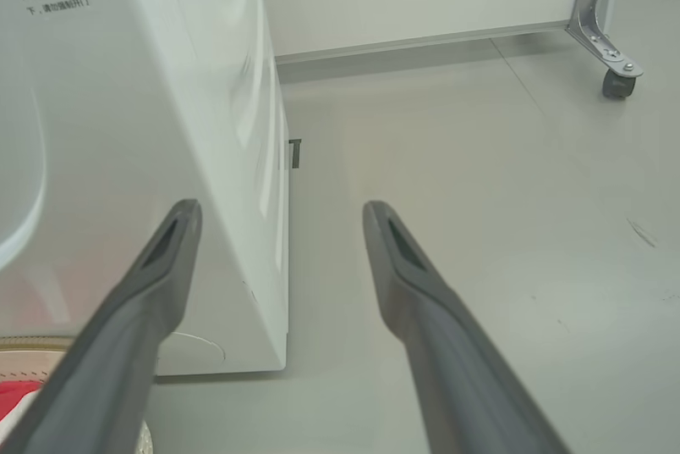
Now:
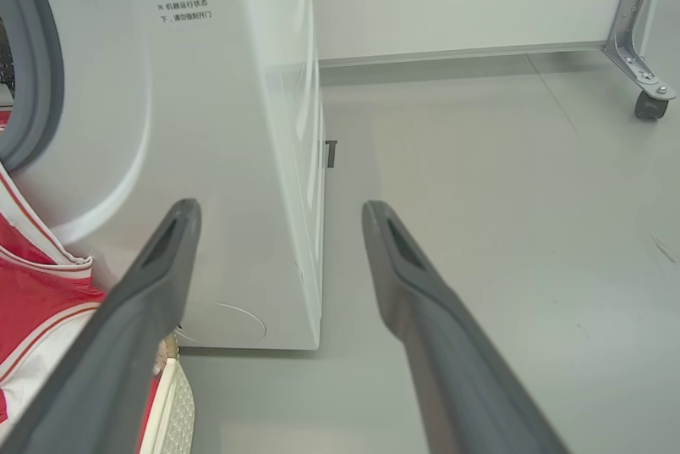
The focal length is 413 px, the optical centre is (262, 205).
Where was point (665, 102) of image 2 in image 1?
[632, 79]
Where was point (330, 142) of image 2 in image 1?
[294, 141]
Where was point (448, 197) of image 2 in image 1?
[418, 192]
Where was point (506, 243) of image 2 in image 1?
[479, 237]
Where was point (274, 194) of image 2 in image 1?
[206, 209]
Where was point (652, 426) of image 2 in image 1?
[643, 426]
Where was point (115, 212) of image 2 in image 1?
[28, 240]
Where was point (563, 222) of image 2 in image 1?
[537, 211]
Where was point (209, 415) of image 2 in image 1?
[171, 449]
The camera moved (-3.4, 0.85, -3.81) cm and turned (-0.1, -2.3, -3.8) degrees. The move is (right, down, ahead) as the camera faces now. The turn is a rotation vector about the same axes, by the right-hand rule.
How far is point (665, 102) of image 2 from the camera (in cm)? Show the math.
In image 1: (632, 79)
Lens distortion: too large to triangulate
Depth ≈ 66.3 cm
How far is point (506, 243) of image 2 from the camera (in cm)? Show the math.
In image 1: (479, 237)
Lens distortion: small
Corrected for the turn = (479, 237) rotated by (0.1, 2.3, 3.8) degrees = (498, 252)
Parallax in y = 252 − 243 = 9 px, too small to triangulate
Depth ≈ 57.2 cm
